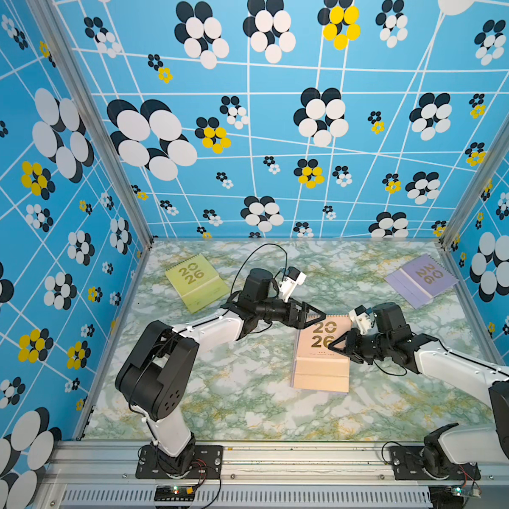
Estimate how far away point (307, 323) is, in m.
0.763
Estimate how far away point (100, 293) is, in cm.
96.5
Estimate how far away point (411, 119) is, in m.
0.908
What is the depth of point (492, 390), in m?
0.456
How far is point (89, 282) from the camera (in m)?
0.899
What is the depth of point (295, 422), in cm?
81.6
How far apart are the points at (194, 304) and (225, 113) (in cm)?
59.8
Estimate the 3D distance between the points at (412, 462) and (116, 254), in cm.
106.9
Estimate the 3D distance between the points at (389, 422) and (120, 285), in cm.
97.8
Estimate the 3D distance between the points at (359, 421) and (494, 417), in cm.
41.2
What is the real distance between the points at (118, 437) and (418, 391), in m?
0.804
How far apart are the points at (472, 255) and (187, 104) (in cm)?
106.5
